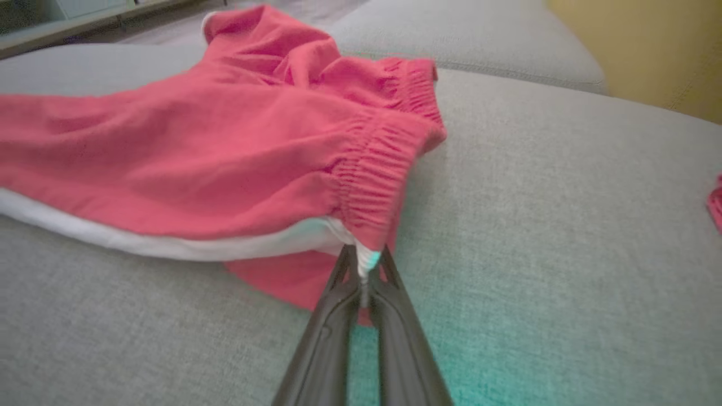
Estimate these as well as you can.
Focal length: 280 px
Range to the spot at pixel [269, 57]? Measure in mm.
Depth: 201 mm.
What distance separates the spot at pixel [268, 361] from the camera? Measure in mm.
Approximately 103 mm.
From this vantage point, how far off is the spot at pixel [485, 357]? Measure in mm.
102 mm from the camera.
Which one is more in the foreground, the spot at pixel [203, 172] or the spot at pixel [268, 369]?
The spot at pixel [268, 369] is closer to the camera.
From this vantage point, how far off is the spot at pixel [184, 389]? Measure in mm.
Roughly 97 mm.
